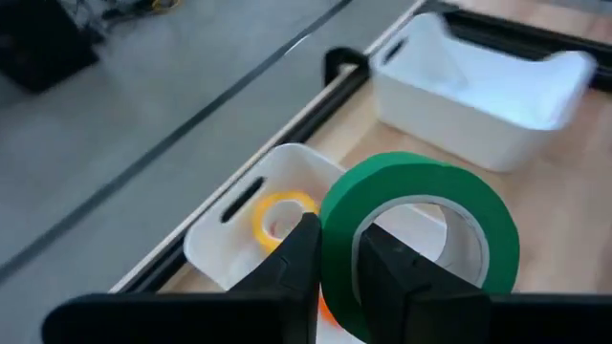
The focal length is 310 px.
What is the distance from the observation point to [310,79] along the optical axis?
68.97 inches

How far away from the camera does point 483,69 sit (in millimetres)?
394

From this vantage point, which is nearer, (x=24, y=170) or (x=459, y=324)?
(x=459, y=324)

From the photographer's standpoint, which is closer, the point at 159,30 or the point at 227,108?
the point at 227,108

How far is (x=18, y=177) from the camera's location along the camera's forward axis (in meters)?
1.554

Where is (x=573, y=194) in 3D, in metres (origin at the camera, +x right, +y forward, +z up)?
(0.276, 0.319, -0.020)

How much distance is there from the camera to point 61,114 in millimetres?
1822

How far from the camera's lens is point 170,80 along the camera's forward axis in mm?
1898

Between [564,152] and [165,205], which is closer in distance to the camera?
[564,152]

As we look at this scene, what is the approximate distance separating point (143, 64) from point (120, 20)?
71.5 centimetres

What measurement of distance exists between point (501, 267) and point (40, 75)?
102.95 inches

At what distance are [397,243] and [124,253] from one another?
4.664ft

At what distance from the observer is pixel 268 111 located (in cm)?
164.1

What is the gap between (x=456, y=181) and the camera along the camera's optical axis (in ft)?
0.294

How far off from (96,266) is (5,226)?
55.8cm

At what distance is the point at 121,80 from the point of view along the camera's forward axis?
76.97 inches

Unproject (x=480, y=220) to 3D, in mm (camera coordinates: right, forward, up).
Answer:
(52, 93, -14)

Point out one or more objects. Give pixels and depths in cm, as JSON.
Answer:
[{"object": "green tape roll", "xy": [420, 238], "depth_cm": 27.2}, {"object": "orange-yellow roll", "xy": [277, 215], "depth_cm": 30.7}]
